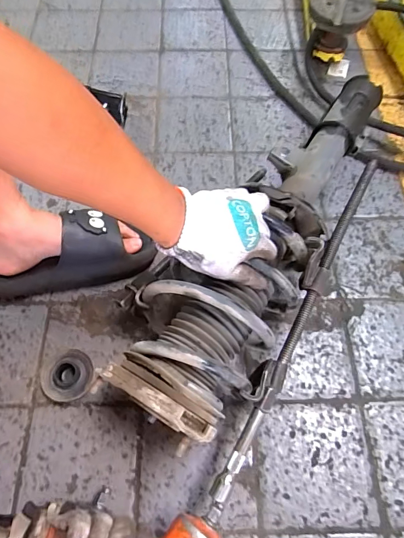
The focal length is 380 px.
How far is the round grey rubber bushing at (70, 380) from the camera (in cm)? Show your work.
Endpoints: (68, 350), (68, 403)
True size ≈ 7.6 cm
Size in pixels = 403 - 350 = 53 px
Depth = focal length × true size / size in pixels = 380 × 7.6 / 53 = 54.5 cm
